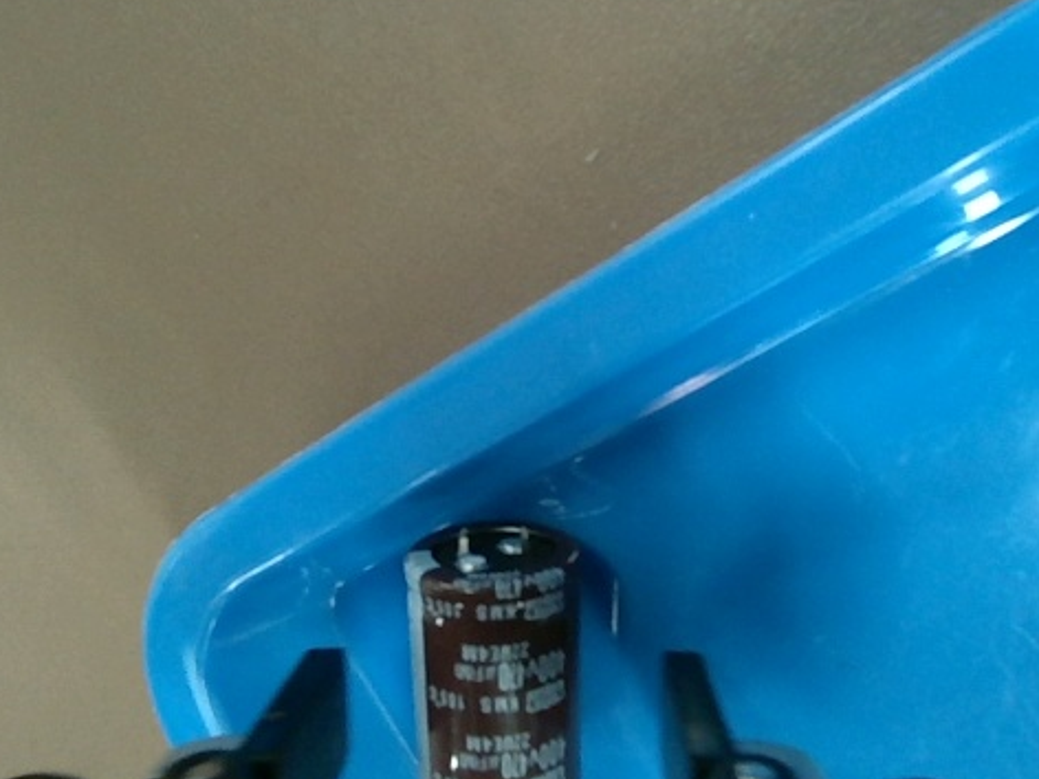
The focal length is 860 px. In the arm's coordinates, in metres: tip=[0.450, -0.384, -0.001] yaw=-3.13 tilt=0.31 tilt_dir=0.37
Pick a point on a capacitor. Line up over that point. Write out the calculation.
Capacitor: pixel (498, 705)
Going straight down, the gripper lands at: (501, 721)
Gap right in the image ≈ 0.008 m
Gap up in the image ≈ 0.017 m
Image right, in the arm's axes = (cos(yaw), sin(yaw)) = (cos(-3.13), sin(-3.13)) = (-1.000, -0.012)
Image up, in the arm's axes = (-sin(yaw), cos(yaw)) = (0.012, -1.000)
Move = gap right × image right + gap up × image up = 0.008 × (-1.000, -0.012) + 0.017 × (0.012, -1.000) = (-0.008, -0.017) m
New position = tip + move = (0.450, -0.384) + (-0.008, -0.017) = (0.442, -0.401) m
Distance to move = √((-0.008)² + (-0.017)²) = 0.019 m
Lined up to begin with (within 0.02 m)? 0.019 < 0.02, so yes
